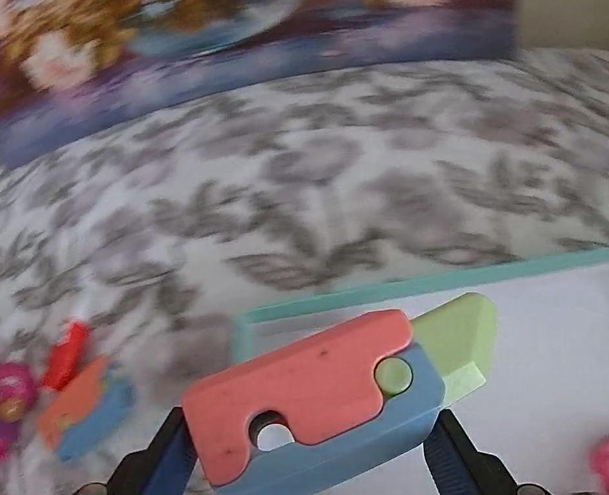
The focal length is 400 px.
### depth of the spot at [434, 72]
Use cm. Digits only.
33.2

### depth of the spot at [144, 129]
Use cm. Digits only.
36.1

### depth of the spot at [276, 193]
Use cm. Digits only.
27.9

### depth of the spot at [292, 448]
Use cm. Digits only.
9.3

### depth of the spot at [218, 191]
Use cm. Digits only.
29.2

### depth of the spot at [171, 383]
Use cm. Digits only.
21.7

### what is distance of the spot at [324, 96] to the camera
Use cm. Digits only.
33.2

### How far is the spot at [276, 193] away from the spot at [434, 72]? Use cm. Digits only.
19.3

